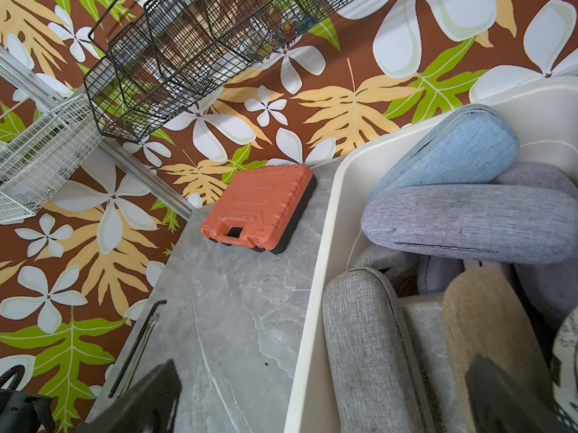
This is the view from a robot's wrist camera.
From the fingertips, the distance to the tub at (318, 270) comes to 6.6 in.
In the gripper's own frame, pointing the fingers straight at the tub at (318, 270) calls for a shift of 0.1 in right and 2.8 in down.
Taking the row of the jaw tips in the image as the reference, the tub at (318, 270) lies above it.
